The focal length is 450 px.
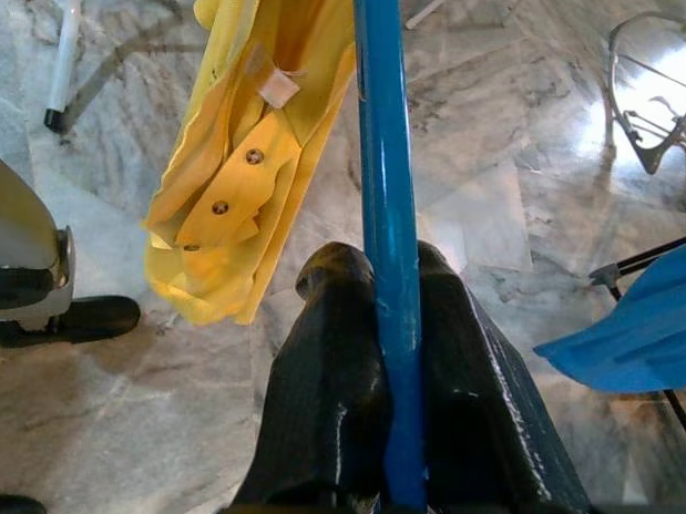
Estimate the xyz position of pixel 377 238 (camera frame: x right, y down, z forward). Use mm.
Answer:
(5, -3, 70)

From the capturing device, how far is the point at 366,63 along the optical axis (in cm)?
7.9

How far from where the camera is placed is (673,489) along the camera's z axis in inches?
39.95

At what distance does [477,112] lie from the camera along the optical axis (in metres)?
1.203

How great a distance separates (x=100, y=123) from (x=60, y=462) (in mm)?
573

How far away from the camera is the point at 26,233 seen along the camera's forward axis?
0.359 m

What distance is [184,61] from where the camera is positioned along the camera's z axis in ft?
3.074

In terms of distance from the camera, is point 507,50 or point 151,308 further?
point 507,50

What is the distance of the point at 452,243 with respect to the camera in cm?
103.3

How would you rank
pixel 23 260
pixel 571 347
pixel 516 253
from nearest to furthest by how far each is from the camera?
pixel 23 260 → pixel 571 347 → pixel 516 253

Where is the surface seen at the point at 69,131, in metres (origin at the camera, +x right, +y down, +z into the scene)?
(-0.491, -0.226, 0.798)

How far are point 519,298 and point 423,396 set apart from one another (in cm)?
107.3

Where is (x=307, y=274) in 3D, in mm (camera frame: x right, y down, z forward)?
(-7, 3, 85)

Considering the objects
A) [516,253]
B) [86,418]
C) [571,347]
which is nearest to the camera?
[86,418]

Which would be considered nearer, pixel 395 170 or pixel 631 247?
pixel 395 170

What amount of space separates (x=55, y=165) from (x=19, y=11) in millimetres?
325

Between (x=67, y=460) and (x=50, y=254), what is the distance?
1.319 ft

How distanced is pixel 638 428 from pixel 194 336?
101.3 cm

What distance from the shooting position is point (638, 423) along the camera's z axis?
1047 mm

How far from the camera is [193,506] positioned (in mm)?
684

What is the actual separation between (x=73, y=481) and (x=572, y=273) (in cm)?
112.8

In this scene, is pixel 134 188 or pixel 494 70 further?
pixel 494 70

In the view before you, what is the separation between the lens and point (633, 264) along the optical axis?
3.540ft
